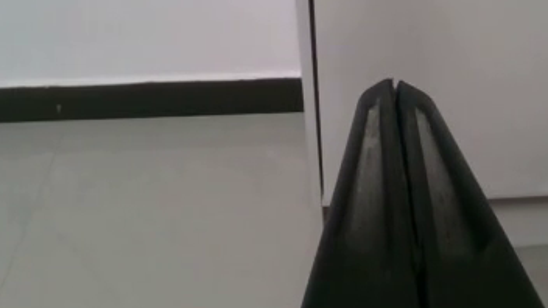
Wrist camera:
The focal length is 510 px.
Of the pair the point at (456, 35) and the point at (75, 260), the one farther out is the point at (75, 260).
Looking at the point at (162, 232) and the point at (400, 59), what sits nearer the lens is the point at (400, 59).
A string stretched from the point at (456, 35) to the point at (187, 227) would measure 0.411m.
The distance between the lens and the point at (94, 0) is 0.587m.
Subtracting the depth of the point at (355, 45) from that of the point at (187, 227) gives 0.298m.
